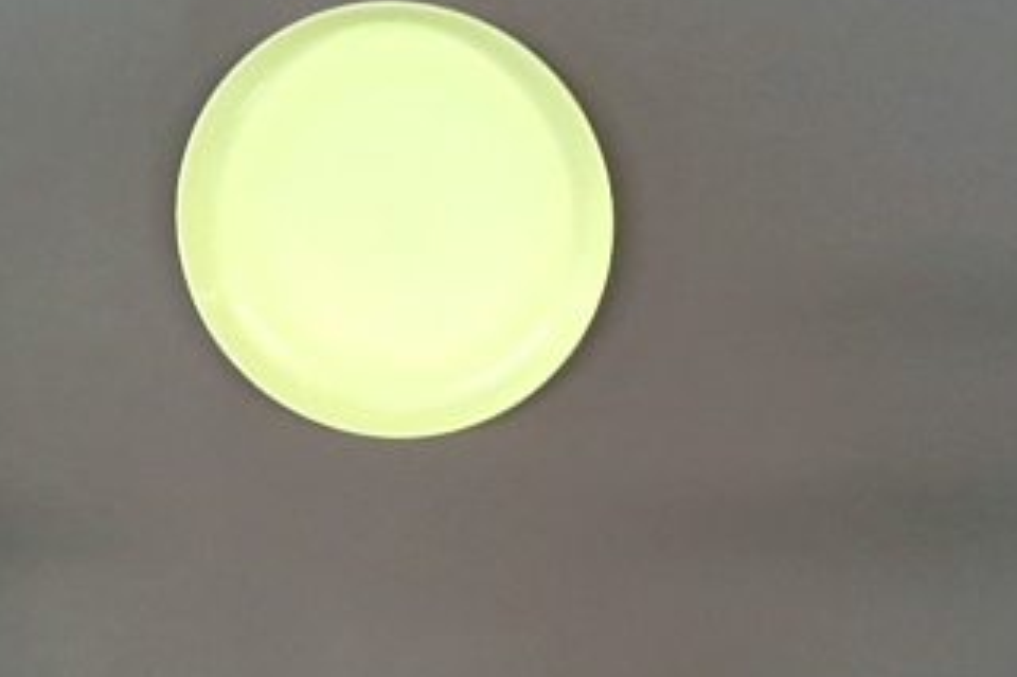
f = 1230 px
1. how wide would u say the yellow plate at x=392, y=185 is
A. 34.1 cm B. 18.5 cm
B. 18.5 cm
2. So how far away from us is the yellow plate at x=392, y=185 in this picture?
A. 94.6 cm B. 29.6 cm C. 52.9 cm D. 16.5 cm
C. 52.9 cm
